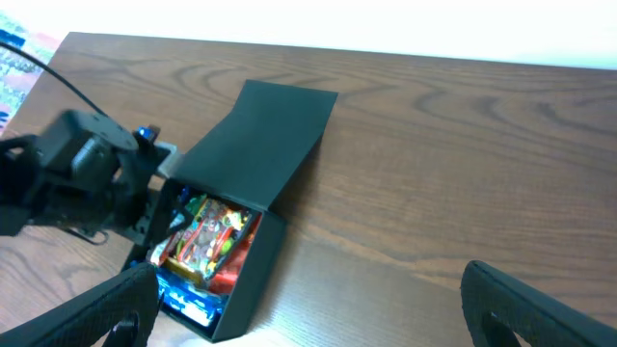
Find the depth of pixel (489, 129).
Estimated at 45.1 cm.
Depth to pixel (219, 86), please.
The camera is 65.4 cm from pixel (219, 86).
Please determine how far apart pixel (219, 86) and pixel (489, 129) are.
Straight line: 50.5 cm.
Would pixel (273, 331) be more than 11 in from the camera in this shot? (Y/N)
Y
